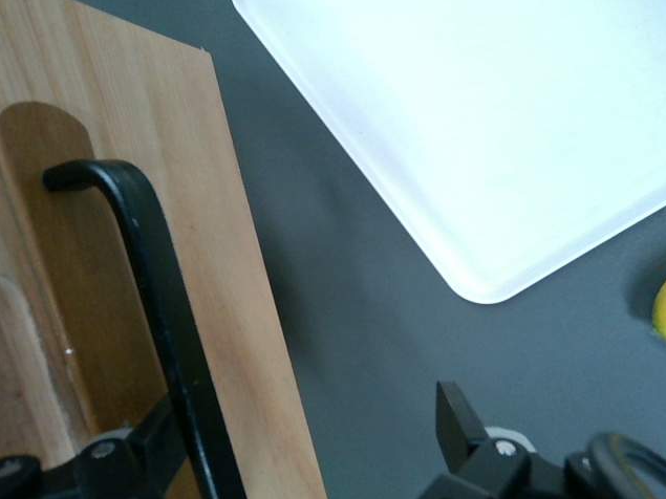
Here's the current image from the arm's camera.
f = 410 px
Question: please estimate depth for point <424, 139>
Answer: 13 in.

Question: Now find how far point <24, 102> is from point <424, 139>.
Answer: 11 in.

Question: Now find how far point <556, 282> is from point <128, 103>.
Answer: 13 in.

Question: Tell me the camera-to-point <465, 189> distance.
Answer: 13 in.

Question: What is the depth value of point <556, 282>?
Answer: 13 in.

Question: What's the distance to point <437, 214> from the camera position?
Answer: 14 in.

